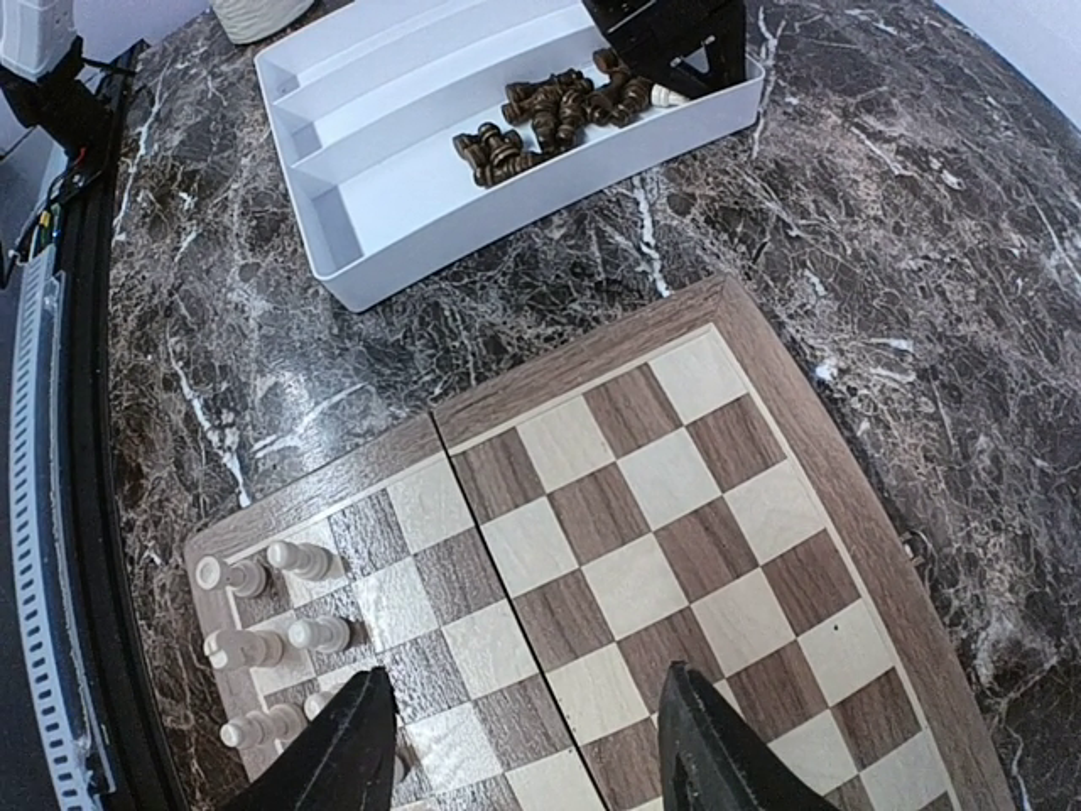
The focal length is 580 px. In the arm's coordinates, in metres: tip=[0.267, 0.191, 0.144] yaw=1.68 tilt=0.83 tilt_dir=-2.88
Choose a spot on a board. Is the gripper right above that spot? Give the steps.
Board: pixel (661, 507)
Going straight down, the gripper lands at: (577, 659)
Gap right in the picture ≈ 0.033 m
Gap up in the picture ≈ 0.055 m
Picture right, in the arm's axes = (cos(yaw), sin(yaw)) = (cos(1.68), sin(1.68)) = (-0.109, 0.994)
Picture up, in the arm's axes = (-sin(yaw), cos(yaw)) = (-0.994, -0.109)
Move = gap right × picture right + gap up × picture up = 0.033 × (-0.109, 0.994) + 0.055 × (-0.994, -0.109) = (-0.058, 0.027) m
Target = tip + move = (0.267, 0.191) + (-0.058, 0.027) = (0.209, 0.218) m
Distance to move = √((-0.058)² + 0.027²) = 0.064 m
Lined up (within 0.02 m)? 0.064 ≥ 0.02, so no
